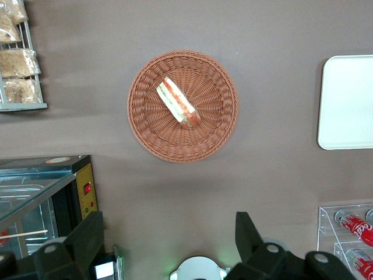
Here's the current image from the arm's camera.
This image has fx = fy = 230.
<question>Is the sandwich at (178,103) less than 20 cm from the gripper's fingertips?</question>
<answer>No</answer>
